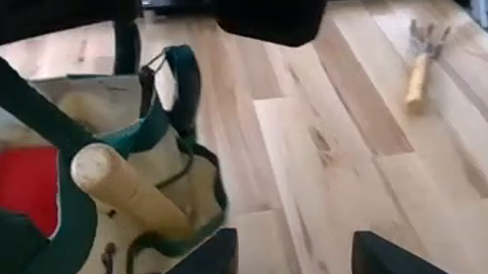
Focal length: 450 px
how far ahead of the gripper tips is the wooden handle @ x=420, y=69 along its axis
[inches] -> 15.6 inches ahead.
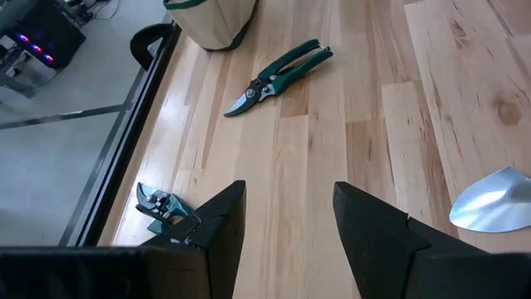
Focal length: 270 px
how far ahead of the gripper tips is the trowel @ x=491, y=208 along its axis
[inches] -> 3.8 inches ahead.
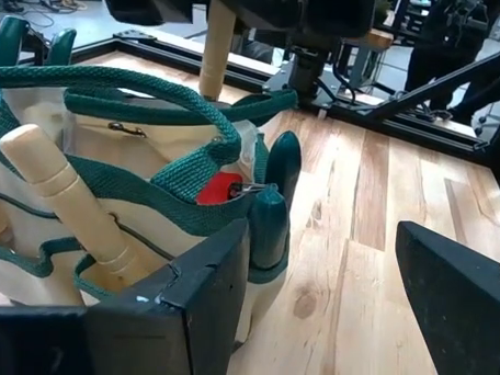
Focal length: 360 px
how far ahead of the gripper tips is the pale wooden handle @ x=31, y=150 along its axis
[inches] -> 0.7 inches ahead.
